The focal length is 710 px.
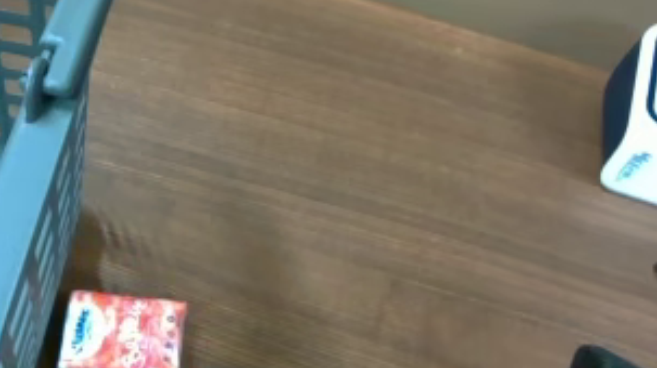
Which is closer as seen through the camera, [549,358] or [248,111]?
[549,358]

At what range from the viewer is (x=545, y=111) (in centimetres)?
64.4

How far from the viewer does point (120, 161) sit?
52.1cm

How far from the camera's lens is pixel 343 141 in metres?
0.578

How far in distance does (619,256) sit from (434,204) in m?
0.141

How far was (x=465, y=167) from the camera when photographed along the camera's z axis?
59.1 cm

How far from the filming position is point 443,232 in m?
0.551

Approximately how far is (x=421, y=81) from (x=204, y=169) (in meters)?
0.216

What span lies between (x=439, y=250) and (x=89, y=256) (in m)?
0.254

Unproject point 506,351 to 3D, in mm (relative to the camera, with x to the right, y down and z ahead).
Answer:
(117, 113, 509)

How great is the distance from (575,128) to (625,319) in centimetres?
17.2

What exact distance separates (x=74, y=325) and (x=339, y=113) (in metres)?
0.281

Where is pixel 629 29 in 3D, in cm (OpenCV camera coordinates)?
(26.7, -14.1, 67.3)

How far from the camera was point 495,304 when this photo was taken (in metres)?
0.527

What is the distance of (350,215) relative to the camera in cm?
54.1

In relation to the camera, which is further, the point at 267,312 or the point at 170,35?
the point at 170,35

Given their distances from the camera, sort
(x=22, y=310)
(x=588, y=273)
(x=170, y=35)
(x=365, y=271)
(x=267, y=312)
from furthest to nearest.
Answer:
(x=170, y=35), (x=588, y=273), (x=365, y=271), (x=267, y=312), (x=22, y=310)

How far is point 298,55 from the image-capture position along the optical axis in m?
0.622

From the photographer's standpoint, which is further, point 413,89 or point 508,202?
point 413,89

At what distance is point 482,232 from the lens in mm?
559

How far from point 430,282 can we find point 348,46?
0.232 meters

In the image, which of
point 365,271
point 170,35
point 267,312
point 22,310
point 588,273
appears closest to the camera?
point 22,310

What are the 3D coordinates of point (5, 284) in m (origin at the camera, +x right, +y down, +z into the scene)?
(-0.086, 0.027, 0.178)
